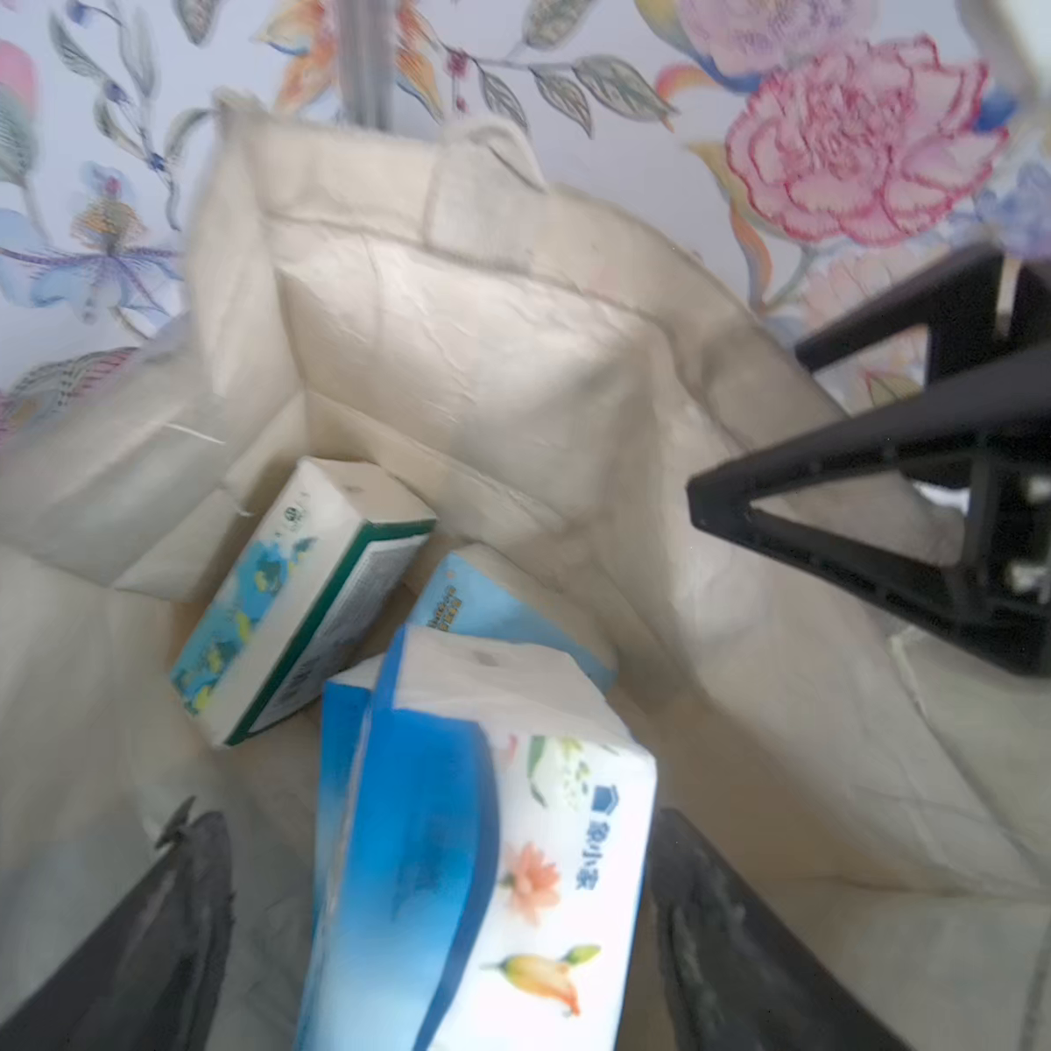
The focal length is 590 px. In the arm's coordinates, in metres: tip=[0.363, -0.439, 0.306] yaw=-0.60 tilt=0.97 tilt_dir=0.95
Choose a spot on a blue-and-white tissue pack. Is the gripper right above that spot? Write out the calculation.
Blue-and-white tissue pack: at (475, 864)
Spot straight below the gripper: (438, 849)
Error right in the image ≈ 0.008 m
Error up in the image ≈ -0.002 m
Image right, in the arm's axes = (cos(yaw), sin(yaw)) = (cos(-0.60), sin(-0.60)) = (0.825, -0.565)
Image up, in the arm's axes = (-sin(yaw), cos(yaw)) = (0.565, 0.825)
Move = error right · image right + error up · image up = 0.008 · (0.825, -0.565) + (-0.002) · (0.565, 0.825) = (0.005, -0.006) m
New position = tip + move = (0.363, -0.439) + (0.005, -0.006) = (0.368, -0.445) m
Distance to move = √(0.005² + (-0.006)²) = 0.008 m
Lined up (within 0.02 m)? 0.008 < 0.02, so yes
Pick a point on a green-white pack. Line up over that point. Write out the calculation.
Green-white pack: at (301, 591)
Spot straight below the gripper: (438, 849)
Error right in the image ≈ -0.062 m
Error up in the image ≈ 0.103 m
Image right, in the arm's axes = (cos(yaw), sin(yaw)) = (cos(-0.60), sin(-0.60)) = (0.825, -0.565)
Image up, in the arm's axes = (-sin(yaw), cos(yaw)) = (0.565, 0.825)
Move = error right · image right + error up · image up = -0.062 · (0.825, -0.565) + 0.103 · (0.565, 0.825) = (0.007, 0.120) m
New position = tip + move = (0.363, -0.439) + (0.007, 0.120) = (0.370, -0.319) m
Distance to move = √(0.007² + 0.120²) = 0.120 m
Lined up already (within 0.02 m)? 0.120 ≥ 0.02, so no
